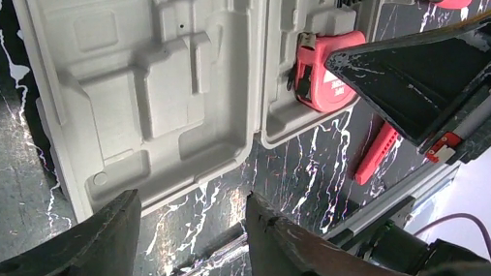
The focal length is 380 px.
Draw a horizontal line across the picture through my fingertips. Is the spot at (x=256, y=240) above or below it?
below

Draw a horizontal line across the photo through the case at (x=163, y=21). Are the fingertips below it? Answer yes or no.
yes

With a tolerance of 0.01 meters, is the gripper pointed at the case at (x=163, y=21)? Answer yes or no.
no

